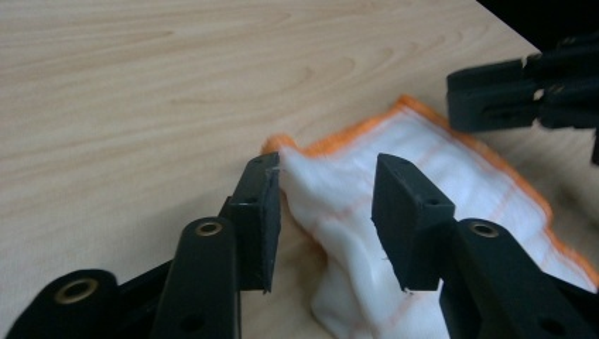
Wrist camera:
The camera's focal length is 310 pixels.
estimated 3D distance, the spot at pixel column 281, row 125 to the spot at pixel column 579, row 250:
8.0 inches
distance from camera to the spot at pixel column 579, row 250:
7.5 inches
camera proximity the spot at pixel column 312, row 256 vs the spot at pixel column 281, row 125:
The spot at pixel column 312, row 256
distance from camera to the spot at pixel column 233, row 228:
2.8 inches
estimated depth of the spot at pixel column 246, row 281:
3.1 inches
the spot at pixel column 34, row 197 distance from lens:
4.8 inches
distance the spot at pixel column 34, row 197 to the spot at pixel column 233, row 228:
4.1 inches
